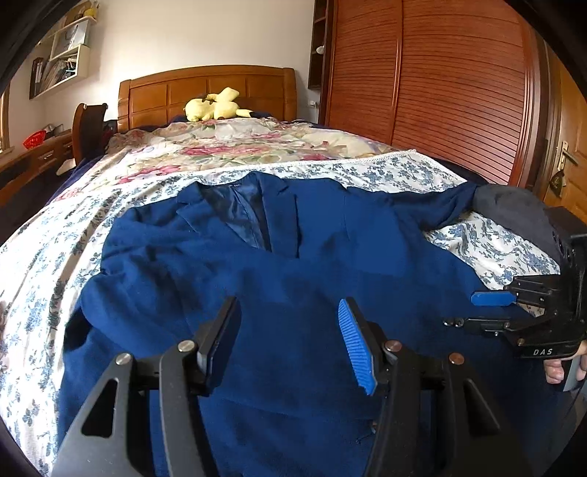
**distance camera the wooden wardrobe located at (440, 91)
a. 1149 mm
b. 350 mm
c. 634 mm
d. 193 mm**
c.

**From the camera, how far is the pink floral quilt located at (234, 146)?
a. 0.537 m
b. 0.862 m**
b.

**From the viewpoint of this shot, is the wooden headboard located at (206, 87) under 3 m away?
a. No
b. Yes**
b.

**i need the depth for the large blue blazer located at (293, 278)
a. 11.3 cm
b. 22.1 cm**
b.

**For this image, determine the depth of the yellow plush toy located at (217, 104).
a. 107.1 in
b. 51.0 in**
b.

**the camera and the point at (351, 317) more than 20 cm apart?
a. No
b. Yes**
a.

